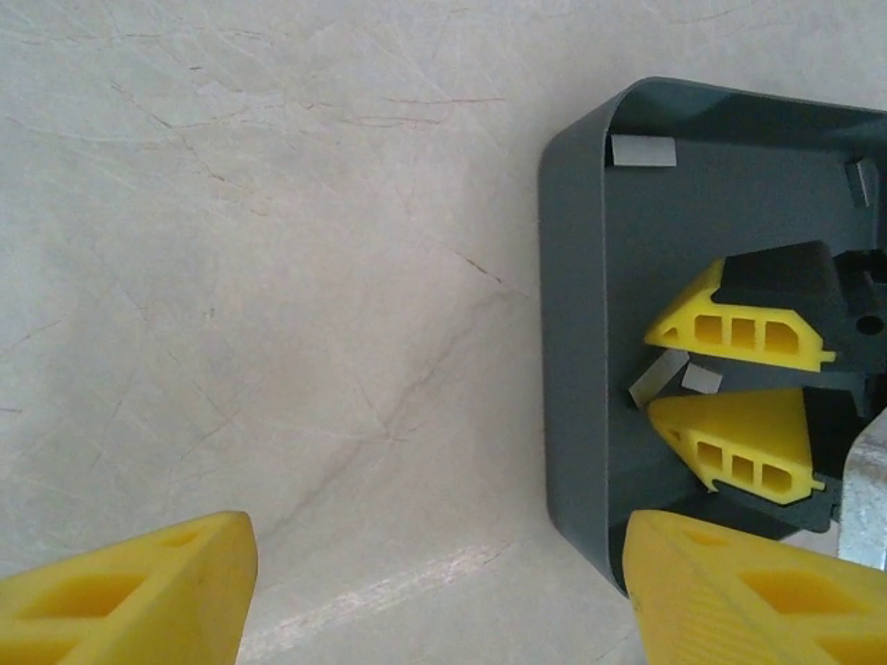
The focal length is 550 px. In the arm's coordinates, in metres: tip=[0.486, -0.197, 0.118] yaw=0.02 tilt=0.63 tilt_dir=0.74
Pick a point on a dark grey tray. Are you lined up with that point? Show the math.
Dark grey tray: pixel (756, 180)
Going straight down, the gripper lands at: (297, 430)
Offset right in the picture ≈ 0.224 m
Offset up in the picture ≈ 0.101 m
Picture right, in the arm's axes = (cos(yaw), sin(yaw)) = (cos(0.02), sin(0.02)) = (1.000, 0.020)
Picture up, in the arm's axes = (-sin(yaw), cos(yaw)) = (-0.020, 1.000)
Move = offset right * picture right + offset up * picture up = 0.224 * (1.000, 0.020) + 0.101 * (-0.020, 1.000) = (0.222, 0.105) m
Target = tip + move = (0.486, -0.197) + (0.222, 0.105) = (0.708, -0.092) m
Distance to move = sqrt(0.222^2 + 0.105^2) = 0.246 m
Lined up (within 0.02 m)? 0.246 >= 0.02, so no
